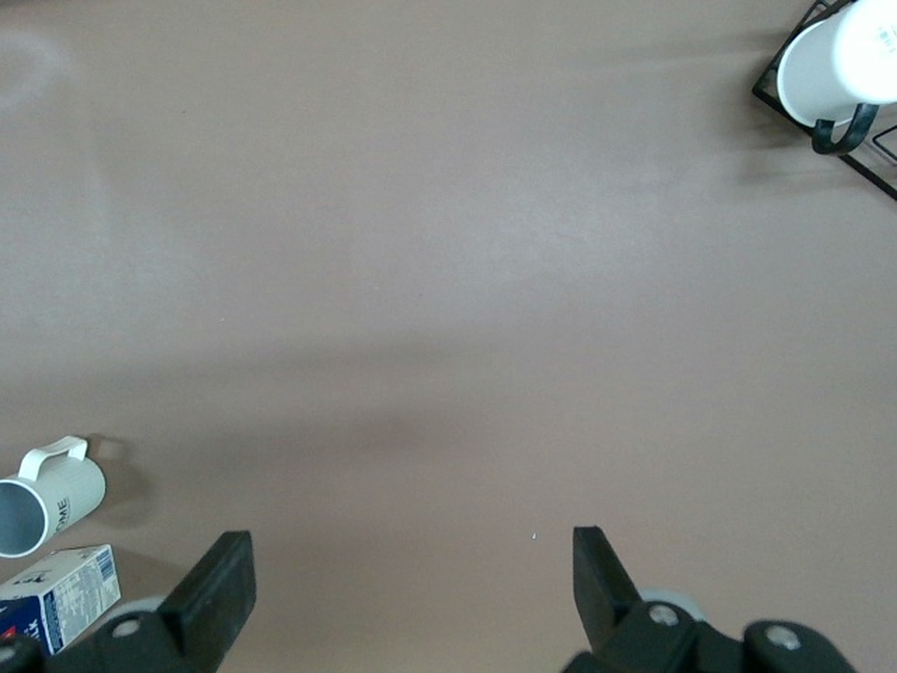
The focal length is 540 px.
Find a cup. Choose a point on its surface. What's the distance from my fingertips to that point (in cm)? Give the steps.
Where the fingertips would meet: pixel (416, 536), depth ≈ 16.4 cm
Cup: pixel (49, 498), depth ≈ 54.8 cm
Forward = object depth − fingertip depth = 54.8 − 16.4 = 38.4 cm
Right of the fingertips ≈ -40.0 cm
Down from the fingertips ≈ 10.3 cm
Straight-line distance = √(forward² + right² + down²) = √(38.4² + (-40.0)² + 10.3²) = 56.4 cm
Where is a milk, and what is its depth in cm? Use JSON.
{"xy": [56, 596], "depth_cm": 55.7}
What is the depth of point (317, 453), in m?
0.627
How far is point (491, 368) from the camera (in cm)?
60.9
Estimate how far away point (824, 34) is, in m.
0.449
